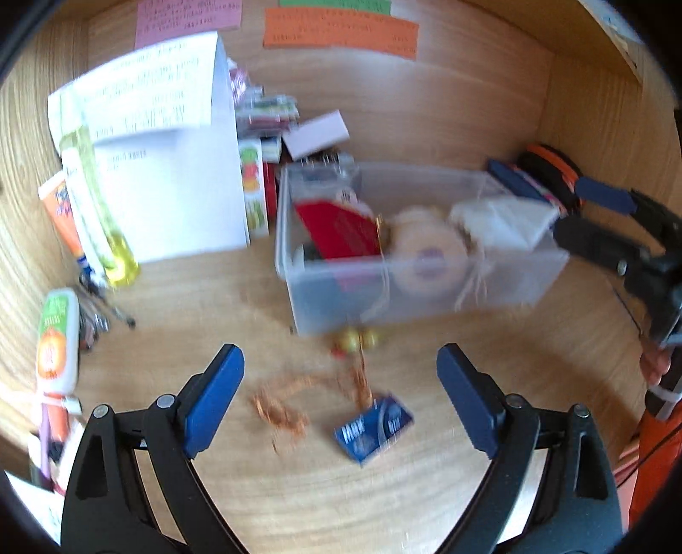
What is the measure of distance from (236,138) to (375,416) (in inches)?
9.54

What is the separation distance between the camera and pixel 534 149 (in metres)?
0.347

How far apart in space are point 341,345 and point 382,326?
1.66 inches

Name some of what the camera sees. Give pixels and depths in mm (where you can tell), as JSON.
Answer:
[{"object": "wooden desk", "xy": [341, 490], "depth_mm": 117}, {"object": "small blue packet", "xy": [373, 427], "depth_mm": 142}, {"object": "tangled gold cord", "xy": [281, 407]}]

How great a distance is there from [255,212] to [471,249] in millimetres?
212

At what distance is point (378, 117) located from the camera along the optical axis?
327mm

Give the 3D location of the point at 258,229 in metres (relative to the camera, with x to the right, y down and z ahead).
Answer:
(-0.090, -0.051, 0.275)

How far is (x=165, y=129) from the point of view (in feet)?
0.544

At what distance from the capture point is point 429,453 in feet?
0.441

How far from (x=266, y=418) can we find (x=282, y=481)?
4.4 cm

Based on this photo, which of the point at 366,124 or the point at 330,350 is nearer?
the point at 330,350

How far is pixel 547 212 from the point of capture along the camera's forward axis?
180mm

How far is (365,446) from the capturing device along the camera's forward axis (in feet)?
0.434

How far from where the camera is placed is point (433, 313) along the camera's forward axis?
20.9cm

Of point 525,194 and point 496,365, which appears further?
point 525,194

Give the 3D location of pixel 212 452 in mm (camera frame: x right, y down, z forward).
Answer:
(-82, 113, 124)

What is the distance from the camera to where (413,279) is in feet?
0.540
